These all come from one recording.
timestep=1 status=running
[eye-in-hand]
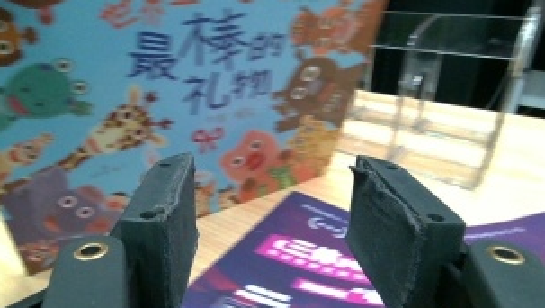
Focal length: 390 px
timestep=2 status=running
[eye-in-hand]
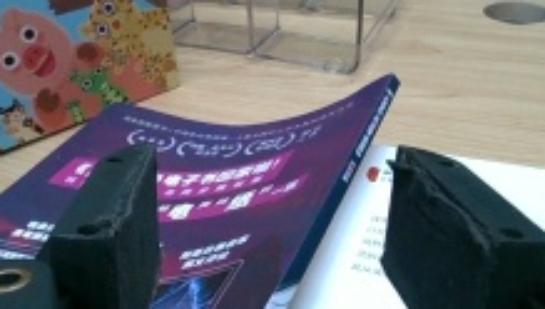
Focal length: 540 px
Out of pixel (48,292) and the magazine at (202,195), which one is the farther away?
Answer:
the magazine at (202,195)
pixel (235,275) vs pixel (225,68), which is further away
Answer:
pixel (225,68)
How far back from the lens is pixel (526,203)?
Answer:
around 202 mm
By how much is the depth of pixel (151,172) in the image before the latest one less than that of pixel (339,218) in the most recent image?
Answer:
106 mm
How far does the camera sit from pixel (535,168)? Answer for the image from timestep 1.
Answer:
around 397 mm
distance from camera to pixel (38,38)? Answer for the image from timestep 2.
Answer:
around 310 mm
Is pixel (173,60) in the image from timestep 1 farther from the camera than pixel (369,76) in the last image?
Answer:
no
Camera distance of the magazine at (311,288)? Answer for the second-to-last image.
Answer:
around 241 mm
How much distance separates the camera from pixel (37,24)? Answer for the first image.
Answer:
around 176 mm
